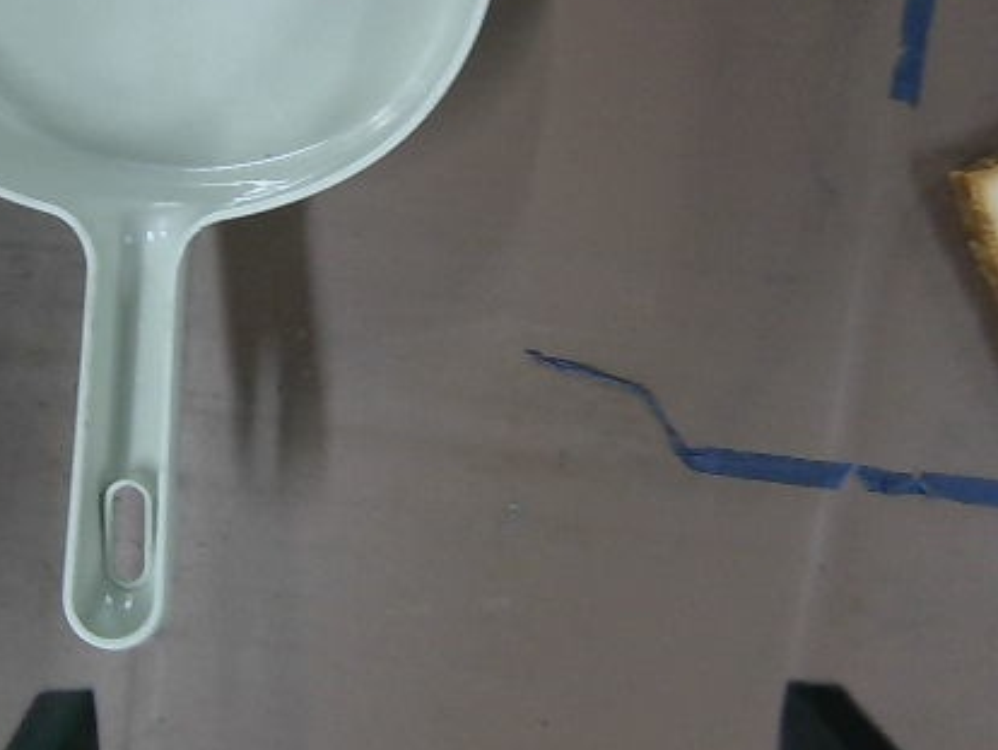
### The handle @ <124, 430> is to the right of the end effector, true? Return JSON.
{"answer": false}

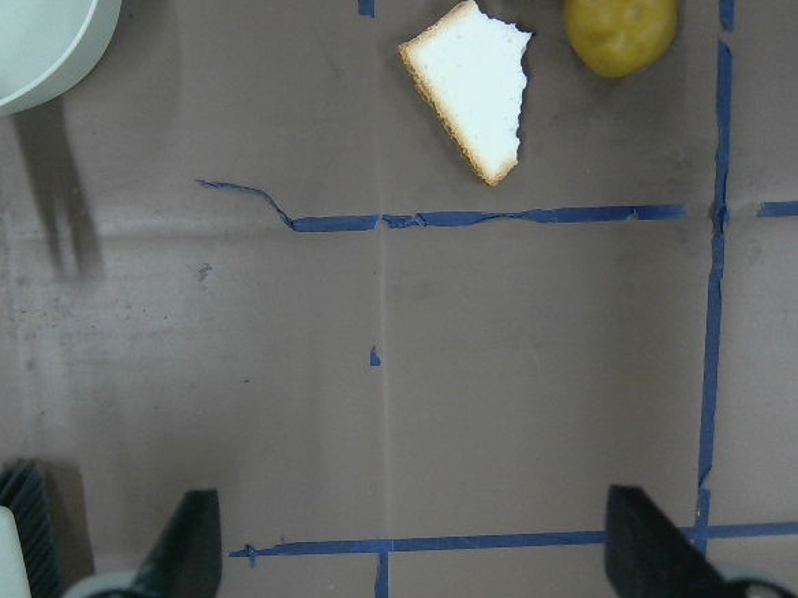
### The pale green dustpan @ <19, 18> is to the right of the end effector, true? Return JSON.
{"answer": false}

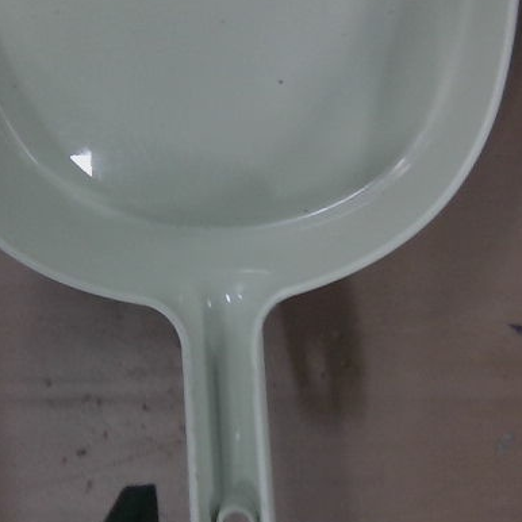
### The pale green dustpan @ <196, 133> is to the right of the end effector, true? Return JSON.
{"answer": false}

